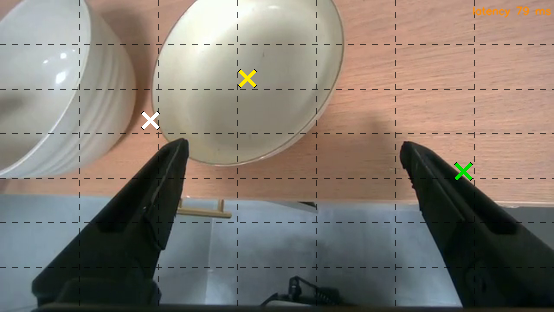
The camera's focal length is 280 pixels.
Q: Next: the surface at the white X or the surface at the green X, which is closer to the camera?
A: surface at the green X
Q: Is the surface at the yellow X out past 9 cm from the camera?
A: Yes.
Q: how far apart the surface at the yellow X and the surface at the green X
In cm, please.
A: 15.1
